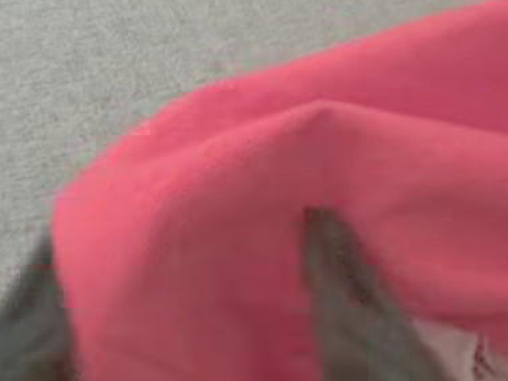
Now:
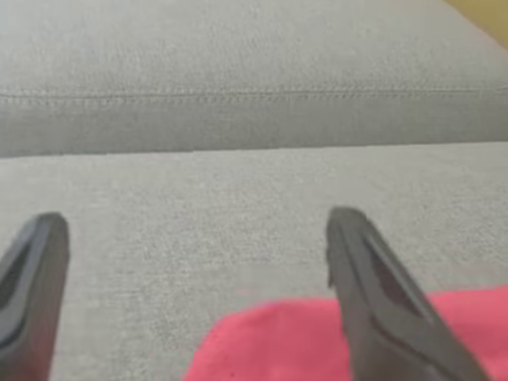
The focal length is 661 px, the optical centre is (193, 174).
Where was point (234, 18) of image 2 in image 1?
out of view
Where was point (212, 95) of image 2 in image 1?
out of view
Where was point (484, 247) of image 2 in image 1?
out of view
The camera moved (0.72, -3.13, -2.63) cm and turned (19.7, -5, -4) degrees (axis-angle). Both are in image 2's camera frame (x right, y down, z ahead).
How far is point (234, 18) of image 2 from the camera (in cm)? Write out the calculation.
In image 1: out of view, so can't triangulate
Depth ≈ 58.9 cm
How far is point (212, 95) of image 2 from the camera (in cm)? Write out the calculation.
In image 1: out of view, so can't triangulate
Depth ≈ 52.6 cm
